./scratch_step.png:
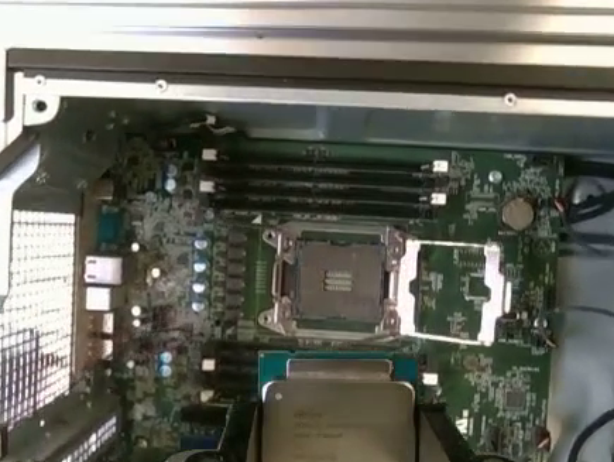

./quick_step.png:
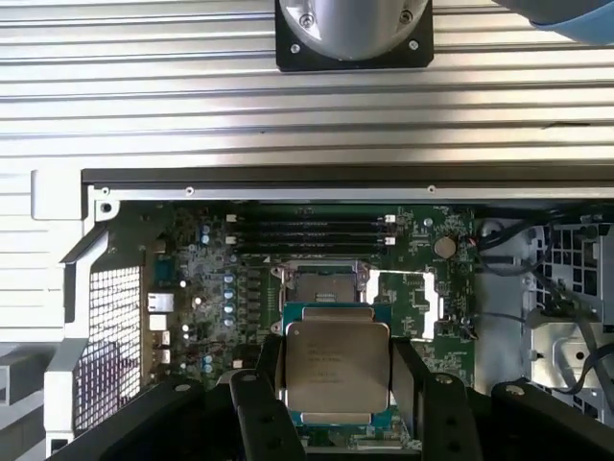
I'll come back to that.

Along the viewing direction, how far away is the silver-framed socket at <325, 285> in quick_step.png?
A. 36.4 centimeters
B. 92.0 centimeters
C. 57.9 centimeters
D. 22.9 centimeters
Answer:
A.
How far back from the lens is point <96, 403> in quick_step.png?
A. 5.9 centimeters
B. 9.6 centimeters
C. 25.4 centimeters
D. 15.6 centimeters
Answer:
C.
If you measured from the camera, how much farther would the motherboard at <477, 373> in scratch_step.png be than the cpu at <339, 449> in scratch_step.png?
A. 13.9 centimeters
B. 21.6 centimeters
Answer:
B.
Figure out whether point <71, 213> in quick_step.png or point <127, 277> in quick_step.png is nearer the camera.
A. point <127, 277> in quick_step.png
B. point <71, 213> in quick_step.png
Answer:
B.
